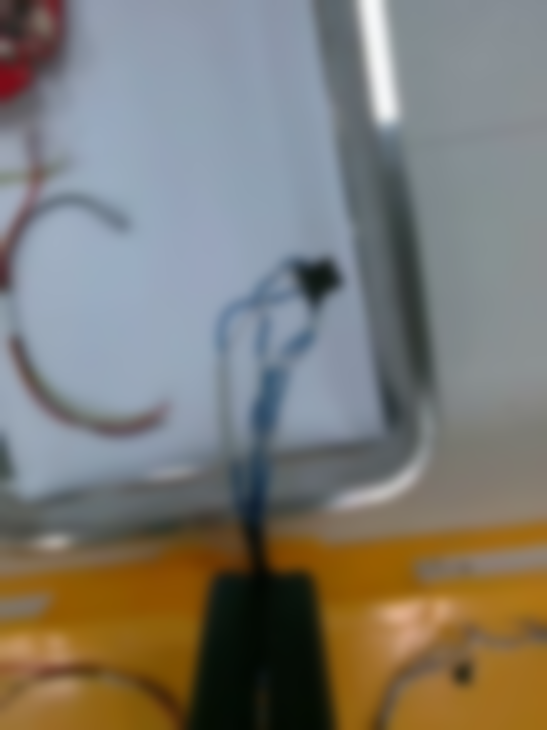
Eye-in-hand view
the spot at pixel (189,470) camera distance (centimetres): 26
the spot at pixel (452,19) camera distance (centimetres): 20
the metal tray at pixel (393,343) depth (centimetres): 23
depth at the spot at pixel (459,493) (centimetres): 26
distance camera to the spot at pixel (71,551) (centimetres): 27
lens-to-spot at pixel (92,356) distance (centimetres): 24
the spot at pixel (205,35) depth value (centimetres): 20
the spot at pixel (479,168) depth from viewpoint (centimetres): 21
